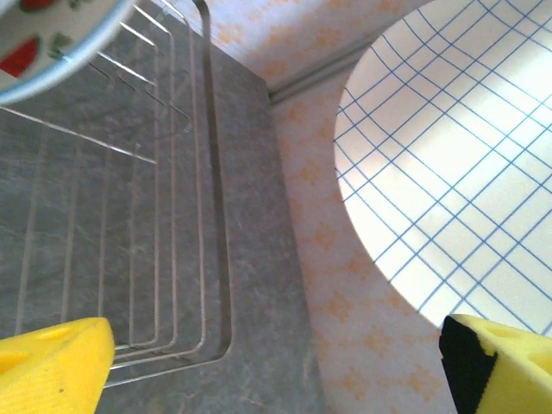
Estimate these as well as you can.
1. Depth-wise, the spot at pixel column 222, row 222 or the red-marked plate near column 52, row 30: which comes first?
the red-marked plate near column 52, row 30
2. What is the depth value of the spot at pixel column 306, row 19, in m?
about 0.590 m
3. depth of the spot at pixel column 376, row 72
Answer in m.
about 0.219 m
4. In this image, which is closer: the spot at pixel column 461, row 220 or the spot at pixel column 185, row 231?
the spot at pixel column 461, row 220
